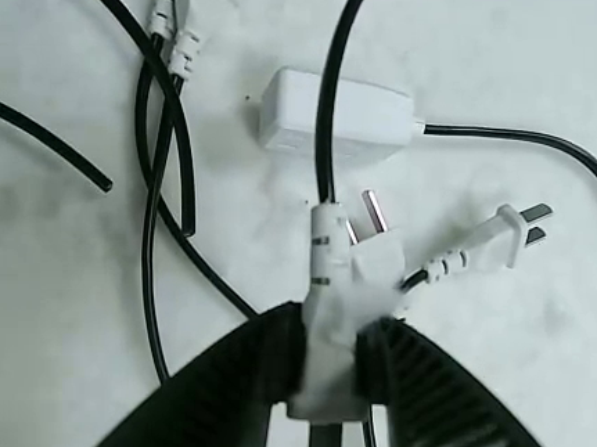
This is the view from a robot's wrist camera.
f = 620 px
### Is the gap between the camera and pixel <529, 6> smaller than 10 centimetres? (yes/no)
No.

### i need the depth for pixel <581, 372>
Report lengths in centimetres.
22.3 centimetres.

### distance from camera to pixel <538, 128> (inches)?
9.7 inches.

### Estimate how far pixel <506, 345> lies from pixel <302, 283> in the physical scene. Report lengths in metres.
0.078 metres.

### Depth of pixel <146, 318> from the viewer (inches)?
8.0 inches.

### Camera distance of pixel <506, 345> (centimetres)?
22.1 centimetres.

